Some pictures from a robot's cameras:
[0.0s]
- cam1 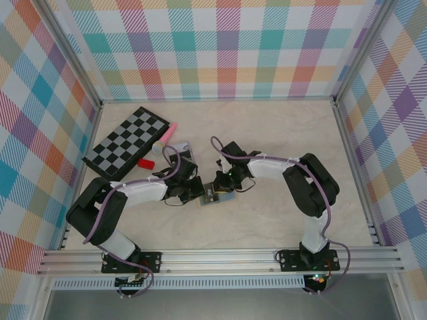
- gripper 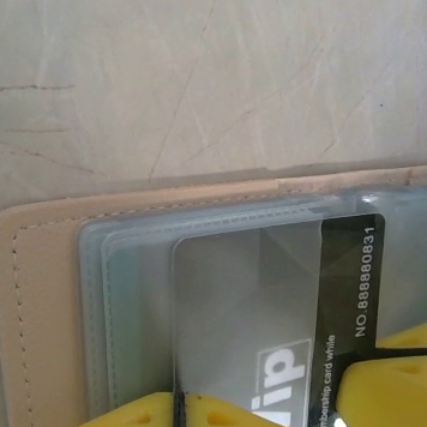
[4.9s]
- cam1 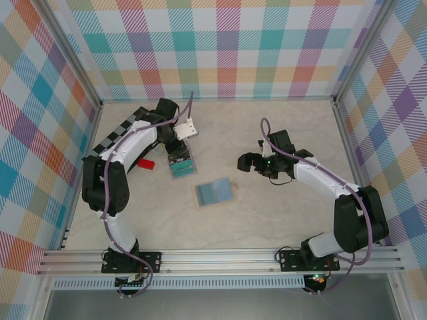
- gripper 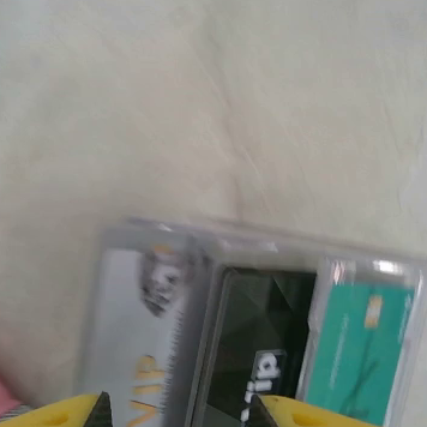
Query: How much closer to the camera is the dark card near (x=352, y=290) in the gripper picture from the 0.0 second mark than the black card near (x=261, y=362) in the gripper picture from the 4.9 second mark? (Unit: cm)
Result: 5.7 cm.
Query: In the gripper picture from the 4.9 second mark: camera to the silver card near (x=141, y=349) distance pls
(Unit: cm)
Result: 15.9 cm.
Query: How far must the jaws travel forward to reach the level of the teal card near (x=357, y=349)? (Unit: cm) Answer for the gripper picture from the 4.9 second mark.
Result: 6.8 cm.
